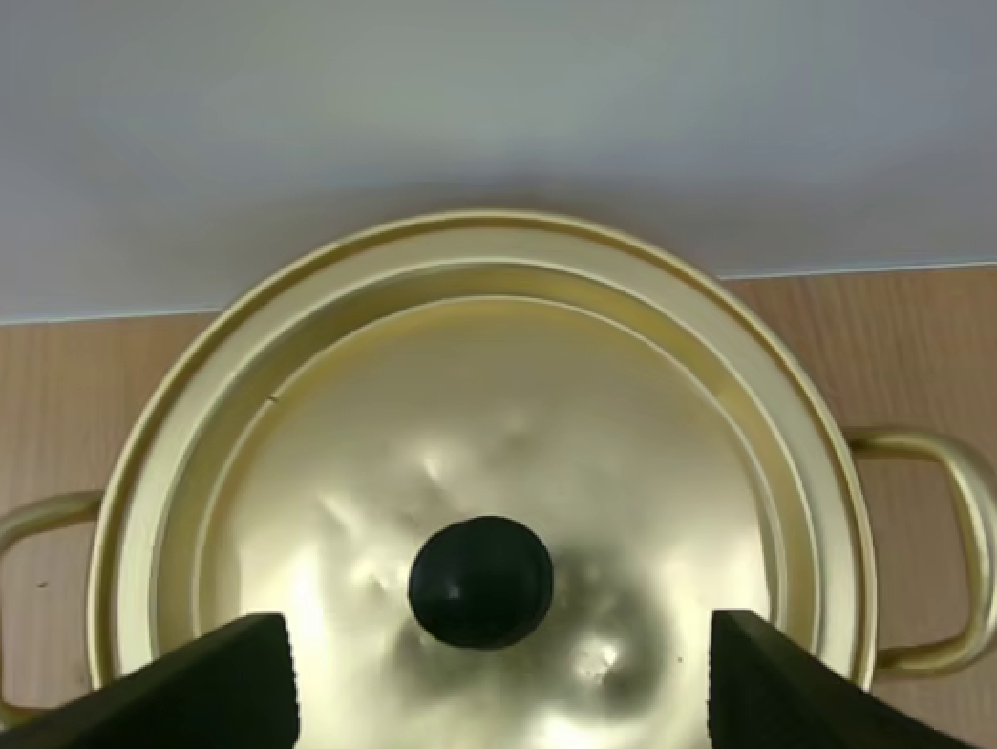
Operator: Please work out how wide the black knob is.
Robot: 0.030 metres
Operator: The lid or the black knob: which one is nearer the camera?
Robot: The black knob
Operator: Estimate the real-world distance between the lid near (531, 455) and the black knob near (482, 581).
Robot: 0.035 metres
